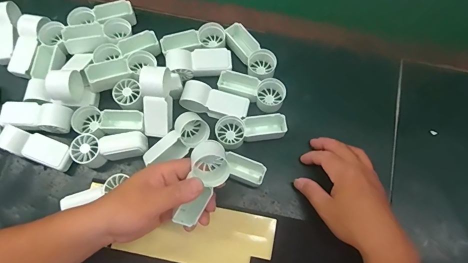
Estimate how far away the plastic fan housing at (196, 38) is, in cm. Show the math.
Edges: (159, 41), (225, 34)
Actual span: about 9.9 cm
Apparent span = sqrt((225 - 159)^2 + (41 - 34)^2) = 66 px
Focal length: about 330 px
Depth = focal length * actual span / apparent span = 330 * 9.9 / 66 = 49.5 cm
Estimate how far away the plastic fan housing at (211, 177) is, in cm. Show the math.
Edges: (216, 141), (190, 227)
Actual span: about 10.1 cm
Apparent span = sqrt((216 - 190)^2 + (227 - 141)^2) = 90 px
Depth = focal length * actual span / apparent span = 330 * 10.1 / 90 = 37.0 cm
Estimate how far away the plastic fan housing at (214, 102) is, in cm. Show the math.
Edges: (182, 91), (247, 113)
Actual span: about 9.4 cm
Apparent span = sqrt((247 - 182)^2 + (113 - 91)^2) = 69 px
Depth = focal length * actual span / apparent span = 330 * 9.4 / 69 = 45.0 cm
